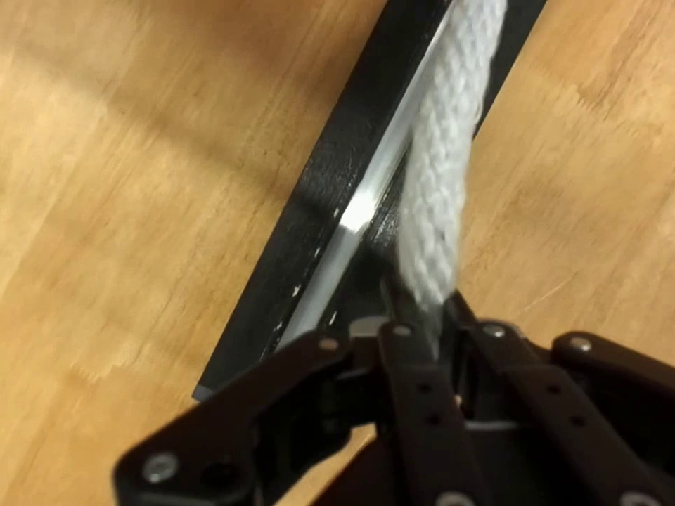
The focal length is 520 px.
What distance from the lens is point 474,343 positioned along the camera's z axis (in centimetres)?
12.4

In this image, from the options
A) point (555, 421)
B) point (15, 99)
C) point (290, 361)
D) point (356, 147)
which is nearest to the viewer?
point (555, 421)

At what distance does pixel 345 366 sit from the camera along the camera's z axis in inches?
4.62

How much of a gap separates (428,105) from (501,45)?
0.130 meters

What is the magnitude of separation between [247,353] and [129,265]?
0.105 meters

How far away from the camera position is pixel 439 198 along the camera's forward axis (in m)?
0.144

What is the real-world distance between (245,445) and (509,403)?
0.169ft

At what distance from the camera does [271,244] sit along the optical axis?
0.823ft

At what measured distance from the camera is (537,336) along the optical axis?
323mm

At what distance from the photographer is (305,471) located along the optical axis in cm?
11.1

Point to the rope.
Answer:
(438, 161)

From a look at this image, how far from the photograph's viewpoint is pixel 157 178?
0.303 m

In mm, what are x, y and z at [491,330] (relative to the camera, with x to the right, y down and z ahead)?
(38, 19, 129)

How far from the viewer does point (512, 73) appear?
12.06 inches

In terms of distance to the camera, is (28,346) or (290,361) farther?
(28,346)

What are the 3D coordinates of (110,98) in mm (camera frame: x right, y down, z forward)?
(-132, -90, 297)

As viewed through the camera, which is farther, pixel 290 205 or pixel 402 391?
pixel 290 205

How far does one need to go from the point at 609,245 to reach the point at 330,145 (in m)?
0.190
